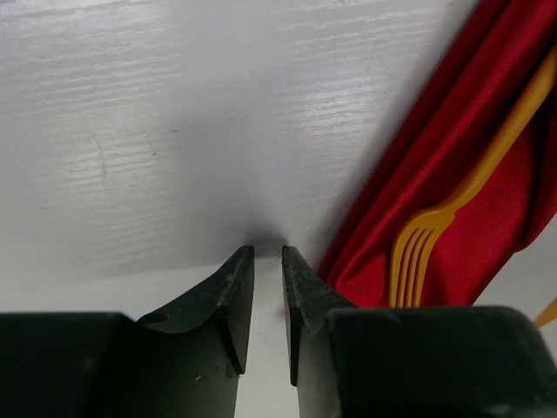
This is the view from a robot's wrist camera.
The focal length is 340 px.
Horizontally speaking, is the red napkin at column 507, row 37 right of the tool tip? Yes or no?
Yes

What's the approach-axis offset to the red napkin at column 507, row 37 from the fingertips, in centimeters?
Approx. 2.0 cm.

